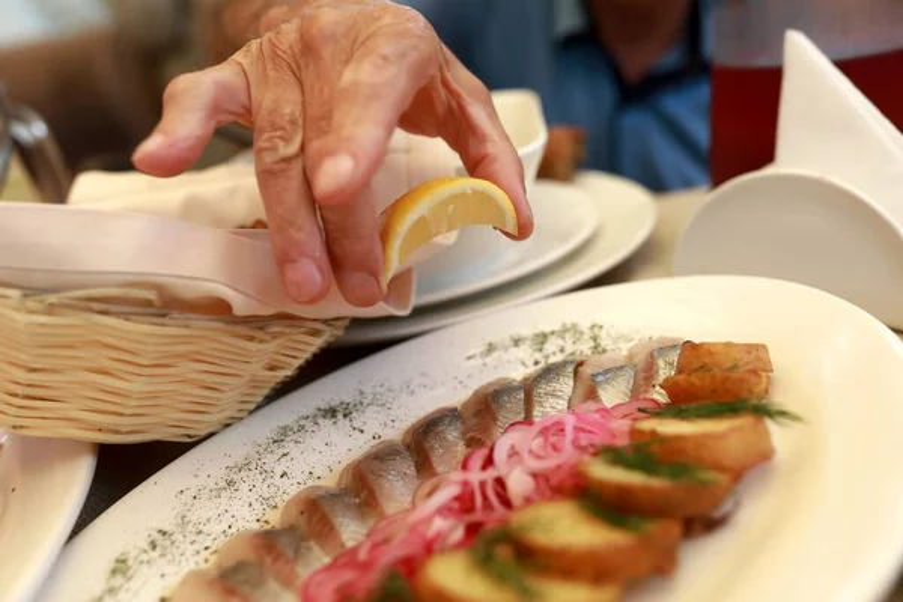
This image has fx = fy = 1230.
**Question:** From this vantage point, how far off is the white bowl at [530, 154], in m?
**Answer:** That's 0.567 m.

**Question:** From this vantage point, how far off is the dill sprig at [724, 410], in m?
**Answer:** That's 0.392 m.

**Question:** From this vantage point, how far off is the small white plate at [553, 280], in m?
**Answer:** That's 0.574 m.

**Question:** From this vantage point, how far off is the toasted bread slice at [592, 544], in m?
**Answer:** That's 0.342 m.

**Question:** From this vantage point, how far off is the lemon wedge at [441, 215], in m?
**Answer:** That's 0.443 m.

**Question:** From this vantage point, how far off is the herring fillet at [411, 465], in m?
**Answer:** That's 0.420 m.

